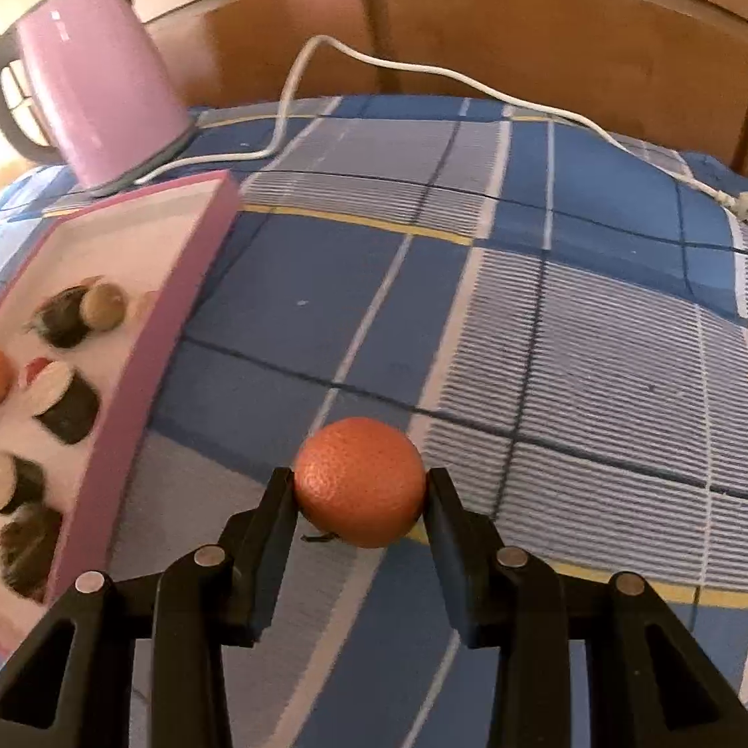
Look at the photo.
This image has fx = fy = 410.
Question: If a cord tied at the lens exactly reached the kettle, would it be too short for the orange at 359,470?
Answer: No

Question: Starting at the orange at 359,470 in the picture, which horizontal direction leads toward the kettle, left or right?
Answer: Left

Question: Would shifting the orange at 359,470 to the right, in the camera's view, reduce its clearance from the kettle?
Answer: No

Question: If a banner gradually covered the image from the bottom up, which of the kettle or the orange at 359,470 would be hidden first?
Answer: The orange

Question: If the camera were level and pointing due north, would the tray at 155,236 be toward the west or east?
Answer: West

